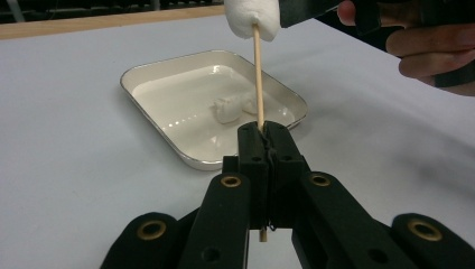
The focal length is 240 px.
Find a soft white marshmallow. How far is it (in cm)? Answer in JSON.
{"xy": [248, 12], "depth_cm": 12.5}
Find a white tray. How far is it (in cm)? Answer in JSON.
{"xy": [175, 86], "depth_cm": 26.9}
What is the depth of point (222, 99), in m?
0.244
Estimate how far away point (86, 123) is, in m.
0.211
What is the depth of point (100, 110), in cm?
22.6
